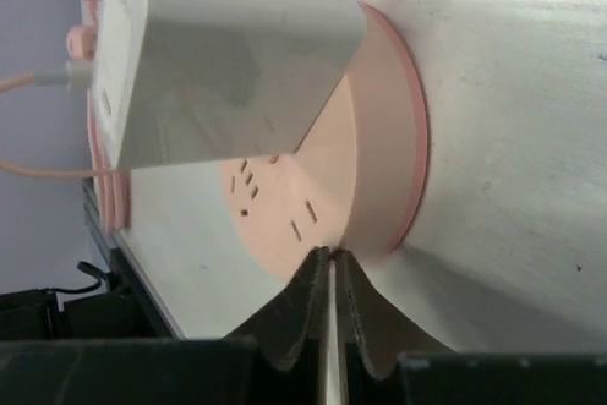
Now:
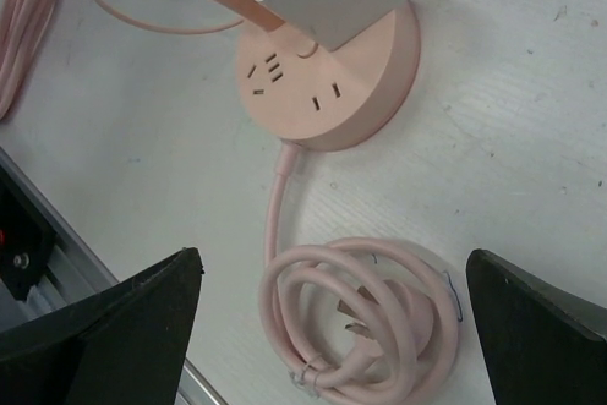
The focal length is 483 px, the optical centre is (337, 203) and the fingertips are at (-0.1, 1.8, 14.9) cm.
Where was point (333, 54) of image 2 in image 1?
[296, 158]
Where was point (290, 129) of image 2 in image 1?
[282, 265]
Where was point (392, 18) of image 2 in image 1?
[346, 91]
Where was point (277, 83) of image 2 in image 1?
[256, 201]
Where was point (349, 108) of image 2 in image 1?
[331, 239]
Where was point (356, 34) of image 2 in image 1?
[311, 125]
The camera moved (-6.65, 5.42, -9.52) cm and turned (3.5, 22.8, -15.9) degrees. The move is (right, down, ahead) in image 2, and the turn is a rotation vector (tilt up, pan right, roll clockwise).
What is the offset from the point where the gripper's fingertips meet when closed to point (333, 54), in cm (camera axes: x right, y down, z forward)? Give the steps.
In image 1: (296, 158)
Lens distortion: small
With the camera's turn undone = (296, 158) rotated by (-3.5, -22.8, 15.9) degrees = (100, 145)
Parallax in x = 100 − 333 = -233 px
Pixels from centre = 100 − 337 = -237 px
Depth = (focal length × move right − pixels from centre × move ahead) ÷ parallax = (483 × (-6.65) − (-237) × (-9.52)) ÷ (-233) = (-3211.95 − 2256.24) ÷ (-233) = -5468.19 ÷ (-233) = 23.5 cm
Right of the camera = (x − centre x) × depth ÷ focal length = (333 − 337) × 23.5 ÷ 483 = -0.2 cm
Down from the camera = (y − centre y) × depth ÷ focal length = (54 − 203) × 23.5 ÷ 483 = -7.2 cm
Offset = (right, down, depth) − fingertips = (-0.2, -7.2, 23.5) − (-0.1, 1.8, 14.9) = (-0.1, -9.0, 8.6) cm
Between the fingers? no
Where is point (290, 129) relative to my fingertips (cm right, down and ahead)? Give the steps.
In image 1: (282, 265)
Lens distortion: small
With the camera's turn undone = (282, 265) rotated by (-3.5, -22.8, 15.9) degrees = (44, 257)
Parallax in x = 44 − 290 = -246 px
Pixels from centre = 44 − 337 = -293 px
Depth = (focal length × move right − pixels from centre × move ahead) ÷ parallax = (483 × (-6.65) − (-293) × (-9.52)) ÷ (-246) = (-3211.95 − 2789.36) ÷ (-246) = -6001.31 ÷ (-246) = 24.4 cm
Right of the camera = (x − centre x) × depth ÷ focal length = (290 − 337) × 24.4 ÷ 483 = -2.4 cm
Down from the camera = (y − centre y) × depth ÷ focal length = (129 − 203) × 24.4 ÷ 483 = -3.7 cm
Offset = (right, down, depth) − fingertips = (-2.4, -3.7, 24.4) − (-0.1, 1.8, 14.9) = (-2.3, -5.5, 9.5) cm
Between the fingers? no
